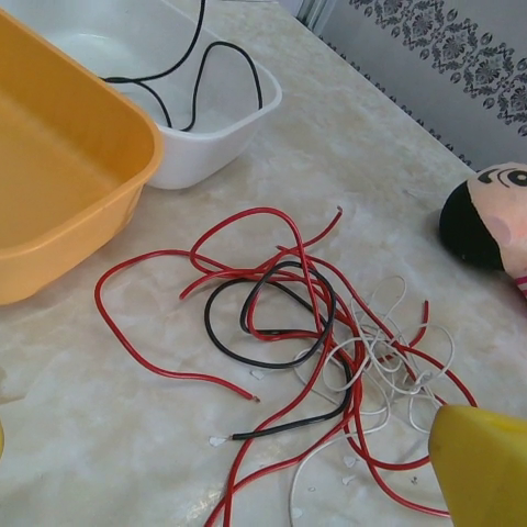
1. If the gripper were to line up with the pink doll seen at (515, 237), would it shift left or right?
right
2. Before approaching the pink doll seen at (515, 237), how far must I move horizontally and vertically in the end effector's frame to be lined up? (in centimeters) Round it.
right by 24 cm / down by 6 cm
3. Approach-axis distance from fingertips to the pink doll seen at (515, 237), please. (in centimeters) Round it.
about 26 cm
